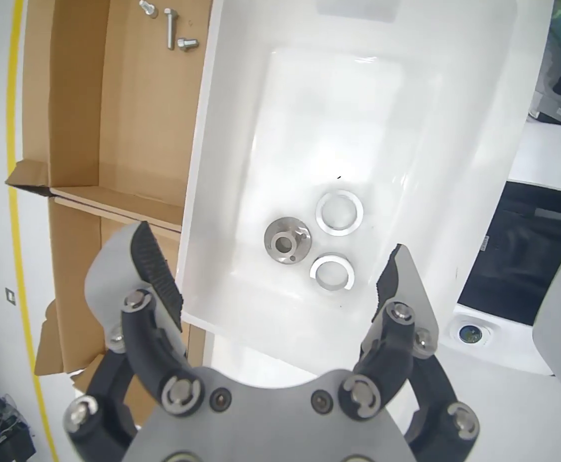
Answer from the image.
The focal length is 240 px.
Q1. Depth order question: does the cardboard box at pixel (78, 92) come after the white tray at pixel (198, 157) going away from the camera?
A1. yes

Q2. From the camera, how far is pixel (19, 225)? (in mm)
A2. approx. 1491 millimetres

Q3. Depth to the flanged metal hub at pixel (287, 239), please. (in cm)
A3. approx. 27.2 centimetres

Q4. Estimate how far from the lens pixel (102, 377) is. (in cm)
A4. approx. 6.9 centimetres

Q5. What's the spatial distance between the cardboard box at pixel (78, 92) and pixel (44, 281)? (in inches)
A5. approx. 78.5 inches

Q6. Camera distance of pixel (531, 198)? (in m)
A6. approx. 0.527 metres

